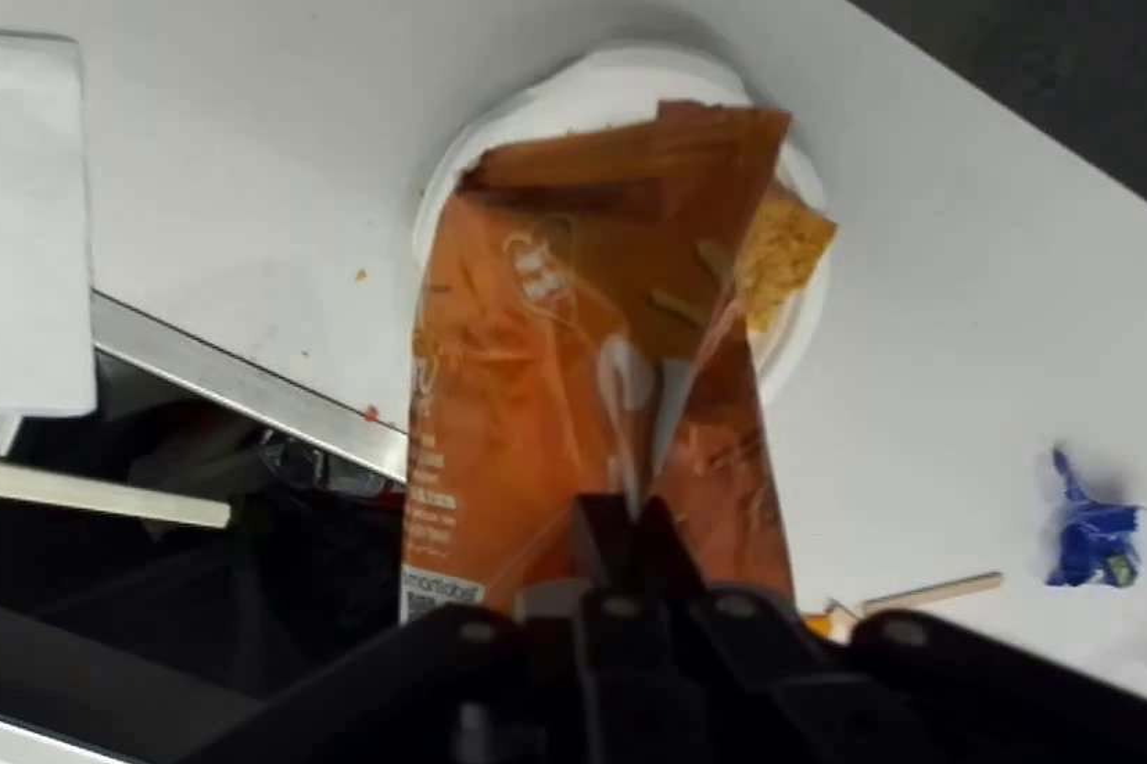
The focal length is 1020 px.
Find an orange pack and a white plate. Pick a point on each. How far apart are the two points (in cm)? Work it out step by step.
Orange pack: at (580, 345), depth ≈ 16.2 cm
White plate: at (605, 92), depth ≈ 33.8 cm
Offset in the image plane ≈ 10.9 cm
Depth offset = 33.8 − 16.2 = 17.6 cm
Total distance = √(offset in the image plane² + depth offset²) = √(10.9² + 17.6²) = 20.7 cm
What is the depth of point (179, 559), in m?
0.39
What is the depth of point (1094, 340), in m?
0.40
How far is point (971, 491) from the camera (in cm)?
41.7
